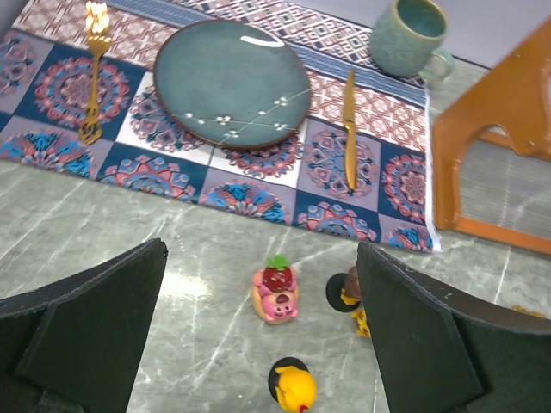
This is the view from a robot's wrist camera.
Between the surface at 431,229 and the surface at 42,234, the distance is 47.6 cm.
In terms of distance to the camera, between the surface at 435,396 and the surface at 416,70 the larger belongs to the surface at 416,70.
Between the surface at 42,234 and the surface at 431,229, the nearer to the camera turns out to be the surface at 42,234.
